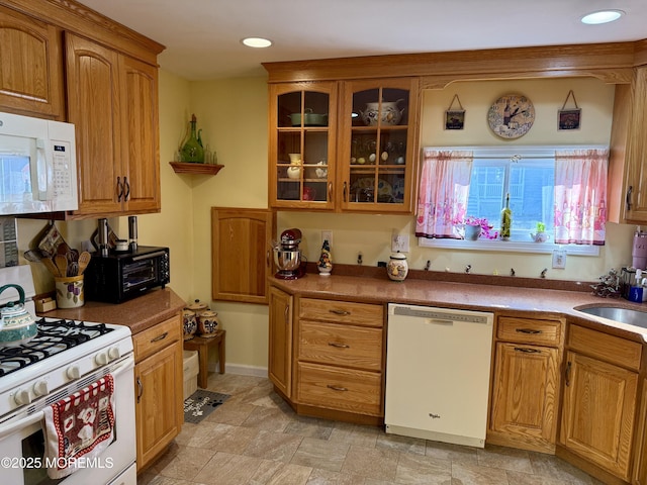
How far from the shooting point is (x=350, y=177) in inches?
116

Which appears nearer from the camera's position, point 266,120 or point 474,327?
point 474,327

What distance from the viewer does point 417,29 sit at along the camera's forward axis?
7.50ft

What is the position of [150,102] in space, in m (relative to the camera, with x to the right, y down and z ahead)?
(-1.06, -0.85, 2.59)

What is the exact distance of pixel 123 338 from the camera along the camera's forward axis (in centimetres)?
193

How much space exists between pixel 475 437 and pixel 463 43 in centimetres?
236

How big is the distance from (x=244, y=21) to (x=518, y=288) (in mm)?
2410

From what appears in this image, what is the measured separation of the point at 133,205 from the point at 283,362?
143cm

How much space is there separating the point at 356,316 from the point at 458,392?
765mm

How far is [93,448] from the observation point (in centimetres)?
176

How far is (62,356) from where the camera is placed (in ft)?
5.38

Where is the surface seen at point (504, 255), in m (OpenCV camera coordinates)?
(1.28, 0.09, 3.00)

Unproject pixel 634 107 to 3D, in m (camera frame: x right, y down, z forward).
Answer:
(1.82, -0.79, 2.48)

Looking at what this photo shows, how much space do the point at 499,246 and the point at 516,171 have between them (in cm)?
53

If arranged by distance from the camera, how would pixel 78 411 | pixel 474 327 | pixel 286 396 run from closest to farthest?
pixel 78 411 < pixel 474 327 < pixel 286 396

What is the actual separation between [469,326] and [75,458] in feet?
6.77

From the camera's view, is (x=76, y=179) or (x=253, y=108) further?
(x=253, y=108)

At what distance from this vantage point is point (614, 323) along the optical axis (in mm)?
2250

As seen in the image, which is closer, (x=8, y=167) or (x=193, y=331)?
(x=8, y=167)

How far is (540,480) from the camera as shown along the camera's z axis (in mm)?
2342

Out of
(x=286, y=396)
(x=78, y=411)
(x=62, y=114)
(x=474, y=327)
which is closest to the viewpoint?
(x=78, y=411)

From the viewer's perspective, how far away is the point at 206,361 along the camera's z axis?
3369mm

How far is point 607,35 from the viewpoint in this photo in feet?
7.60
